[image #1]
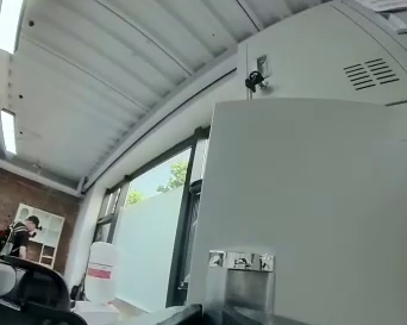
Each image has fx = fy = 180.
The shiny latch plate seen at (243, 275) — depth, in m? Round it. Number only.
0.1
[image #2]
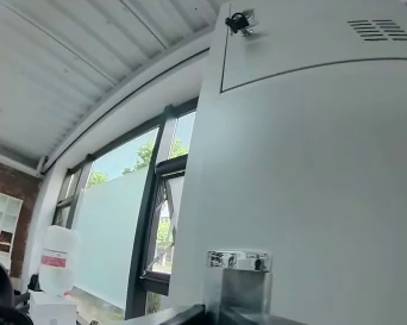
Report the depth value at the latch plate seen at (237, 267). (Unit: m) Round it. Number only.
0.1
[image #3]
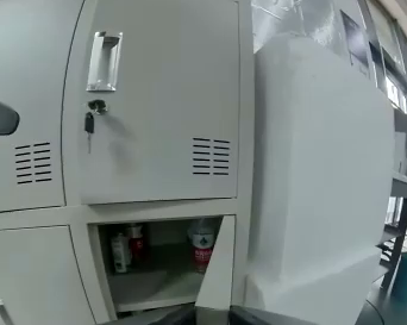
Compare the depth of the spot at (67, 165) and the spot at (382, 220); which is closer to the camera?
spot at (67, 165)
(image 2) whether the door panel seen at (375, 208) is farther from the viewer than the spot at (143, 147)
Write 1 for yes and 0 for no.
0
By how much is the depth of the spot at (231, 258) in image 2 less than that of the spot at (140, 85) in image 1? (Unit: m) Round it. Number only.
1.8
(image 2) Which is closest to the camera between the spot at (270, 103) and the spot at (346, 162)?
spot at (346, 162)
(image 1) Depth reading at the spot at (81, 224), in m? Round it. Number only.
2.9
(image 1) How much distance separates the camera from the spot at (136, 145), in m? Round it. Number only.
2.3
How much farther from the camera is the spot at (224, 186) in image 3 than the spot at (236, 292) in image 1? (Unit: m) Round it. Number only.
0.2
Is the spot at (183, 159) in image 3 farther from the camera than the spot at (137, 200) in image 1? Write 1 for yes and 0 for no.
0
